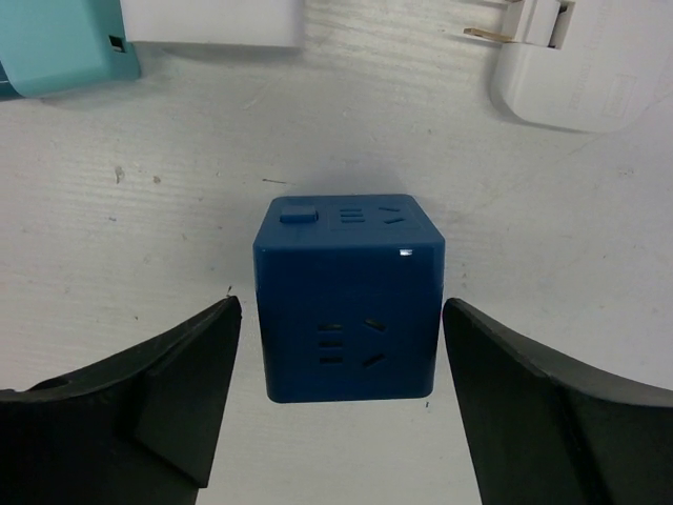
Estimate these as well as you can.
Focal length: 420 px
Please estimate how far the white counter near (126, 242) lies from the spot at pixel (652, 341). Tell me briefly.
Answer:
26.4 cm
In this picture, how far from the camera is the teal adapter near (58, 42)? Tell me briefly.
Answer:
Around 12.6 cm.
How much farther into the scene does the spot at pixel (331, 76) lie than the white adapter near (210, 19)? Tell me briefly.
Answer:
About 3.6 cm further away.
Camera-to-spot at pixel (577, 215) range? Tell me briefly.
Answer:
18.5 cm.
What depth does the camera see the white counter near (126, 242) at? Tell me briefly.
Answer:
17.9 cm.
